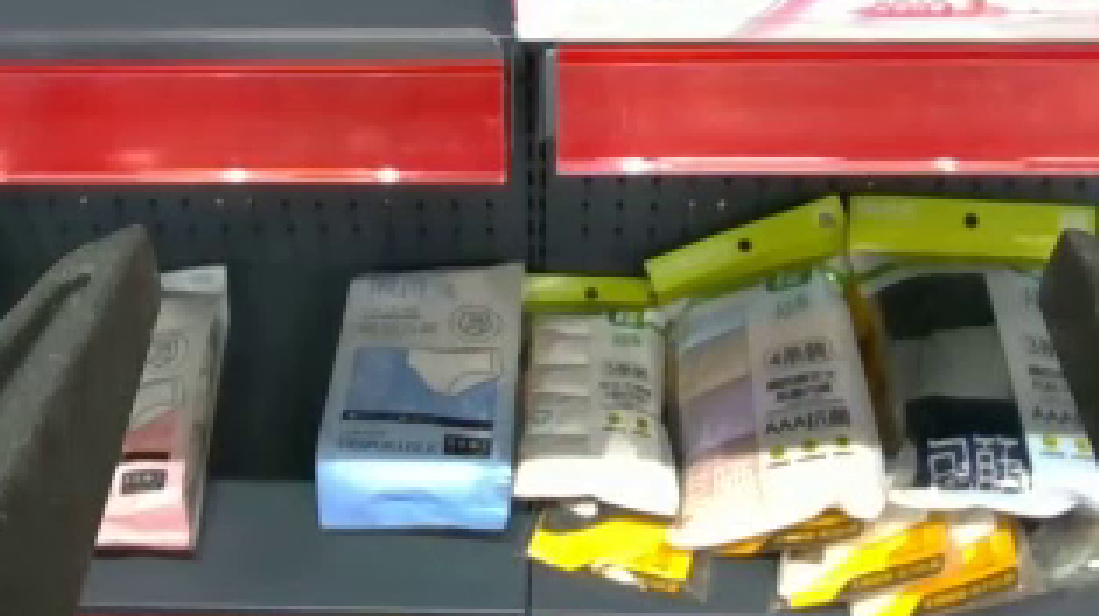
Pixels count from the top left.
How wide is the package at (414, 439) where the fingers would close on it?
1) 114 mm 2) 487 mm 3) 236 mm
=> 1) 114 mm
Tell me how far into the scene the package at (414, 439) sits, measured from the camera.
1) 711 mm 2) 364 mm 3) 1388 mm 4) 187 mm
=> 1) 711 mm
